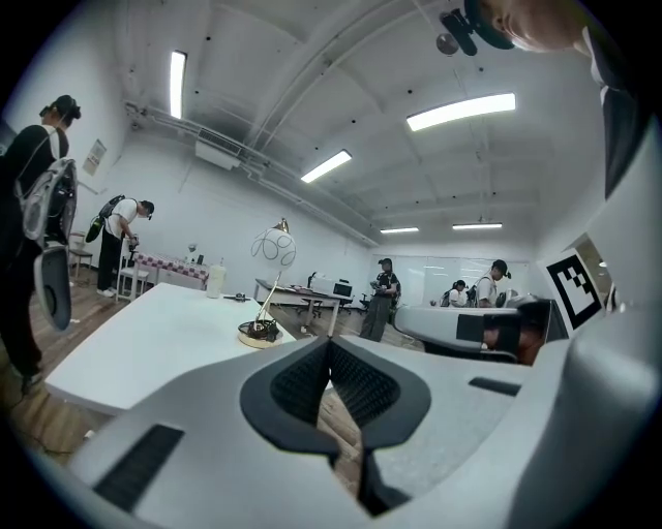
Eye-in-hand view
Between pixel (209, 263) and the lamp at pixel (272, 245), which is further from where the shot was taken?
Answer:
Pixel (209, 263) is further away.
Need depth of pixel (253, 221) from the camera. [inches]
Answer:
Its depth is about 136.3 inches.
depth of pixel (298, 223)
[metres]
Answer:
It's 4.269 metres away.
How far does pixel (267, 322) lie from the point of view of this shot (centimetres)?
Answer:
It's roughly 47.7 centimetres from the lens.
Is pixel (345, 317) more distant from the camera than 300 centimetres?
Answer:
yep
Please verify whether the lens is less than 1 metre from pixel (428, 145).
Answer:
nope
